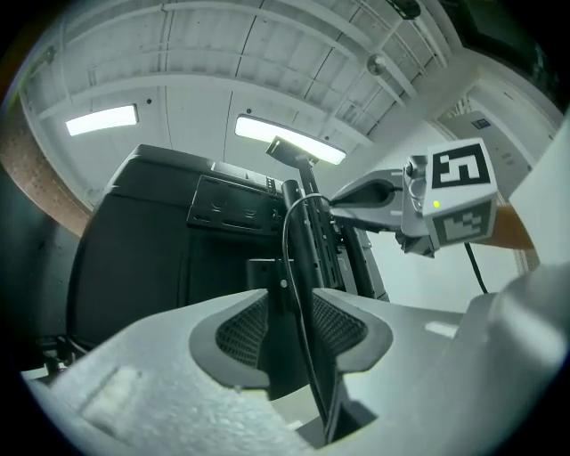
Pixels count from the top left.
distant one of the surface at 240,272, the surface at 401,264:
surface at 401,264
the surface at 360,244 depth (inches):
15.1
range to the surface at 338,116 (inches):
49.8
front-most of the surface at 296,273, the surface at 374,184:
surface at 374,184
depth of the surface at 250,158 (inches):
68.4
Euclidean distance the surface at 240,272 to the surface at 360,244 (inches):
13.6
